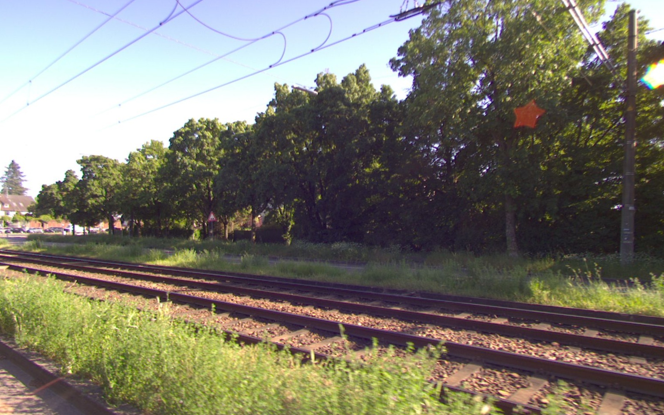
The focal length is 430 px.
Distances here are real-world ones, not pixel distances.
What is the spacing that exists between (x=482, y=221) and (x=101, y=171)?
52.5 m

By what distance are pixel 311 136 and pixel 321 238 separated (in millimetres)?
9390

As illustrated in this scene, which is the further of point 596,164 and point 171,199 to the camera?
point 171,199

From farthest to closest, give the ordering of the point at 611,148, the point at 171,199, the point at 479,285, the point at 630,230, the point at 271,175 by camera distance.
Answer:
the point at 171,199 → the point at 271,175 → the point at 611,148 → the point at 630,230 → the point at 479,285

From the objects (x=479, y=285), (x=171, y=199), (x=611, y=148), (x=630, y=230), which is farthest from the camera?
(x=171, y=199)

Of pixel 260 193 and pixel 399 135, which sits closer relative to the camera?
pixel 399 135

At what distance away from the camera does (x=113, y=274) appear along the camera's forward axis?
1641 cm

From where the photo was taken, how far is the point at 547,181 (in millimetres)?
23049

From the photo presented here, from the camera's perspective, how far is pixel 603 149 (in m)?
22.0

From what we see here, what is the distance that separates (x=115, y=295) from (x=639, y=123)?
23398 mm

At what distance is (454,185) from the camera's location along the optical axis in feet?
86.3

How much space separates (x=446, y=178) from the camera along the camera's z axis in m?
26.0

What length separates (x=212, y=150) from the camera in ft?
136

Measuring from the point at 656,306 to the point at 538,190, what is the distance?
14.7m

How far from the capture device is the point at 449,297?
30.7ft

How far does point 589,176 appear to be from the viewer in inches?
904

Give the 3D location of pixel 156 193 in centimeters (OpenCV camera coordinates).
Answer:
(-2028, -151, 4854)

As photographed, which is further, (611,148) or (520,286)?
(611,148)

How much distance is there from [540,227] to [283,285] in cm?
1563

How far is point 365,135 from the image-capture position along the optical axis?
96.8 ft

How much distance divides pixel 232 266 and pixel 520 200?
46.5ft

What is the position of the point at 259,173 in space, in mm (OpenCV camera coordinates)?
(-5447, -2489, 32152)

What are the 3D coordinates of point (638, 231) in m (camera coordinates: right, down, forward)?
(14.01, 1.07, 20.46)
